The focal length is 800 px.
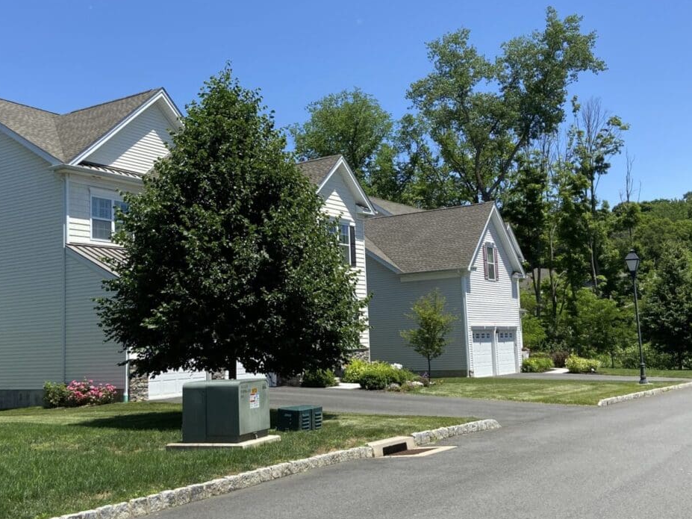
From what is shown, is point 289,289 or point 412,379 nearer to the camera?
point 289,289

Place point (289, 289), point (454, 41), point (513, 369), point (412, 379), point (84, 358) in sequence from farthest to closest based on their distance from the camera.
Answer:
point (454, 41) > point (513, 369) > point (412, 379) > point (84, 358) > point (289, 289)

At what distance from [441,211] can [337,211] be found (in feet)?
30.9

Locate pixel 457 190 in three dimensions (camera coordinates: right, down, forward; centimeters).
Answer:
(859, -536, 6175)

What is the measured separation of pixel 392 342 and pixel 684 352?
50.1ft

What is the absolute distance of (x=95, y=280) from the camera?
21.6m

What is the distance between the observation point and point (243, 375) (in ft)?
84.6

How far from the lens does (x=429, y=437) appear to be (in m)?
14.7

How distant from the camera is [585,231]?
4970 cm

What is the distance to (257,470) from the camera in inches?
418

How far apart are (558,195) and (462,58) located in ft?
42.0

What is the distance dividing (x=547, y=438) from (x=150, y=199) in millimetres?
8999

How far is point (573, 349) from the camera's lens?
4423cm

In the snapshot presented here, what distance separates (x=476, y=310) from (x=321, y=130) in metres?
34.2

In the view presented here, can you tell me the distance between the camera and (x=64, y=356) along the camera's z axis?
22438 mm

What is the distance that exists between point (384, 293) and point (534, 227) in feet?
61.0

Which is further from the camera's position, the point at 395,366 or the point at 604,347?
the point at 604,347

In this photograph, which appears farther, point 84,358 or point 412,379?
point 412,379

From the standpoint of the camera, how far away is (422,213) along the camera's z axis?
131 feet

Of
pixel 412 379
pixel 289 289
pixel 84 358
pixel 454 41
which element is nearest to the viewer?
pixel 289 289

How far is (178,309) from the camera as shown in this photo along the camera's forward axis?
15.4 m

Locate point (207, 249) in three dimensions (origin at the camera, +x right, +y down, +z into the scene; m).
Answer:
(-2.73, -0.21, 15.52)

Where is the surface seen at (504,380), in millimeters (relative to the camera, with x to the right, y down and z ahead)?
(6105, 4671, 31290)
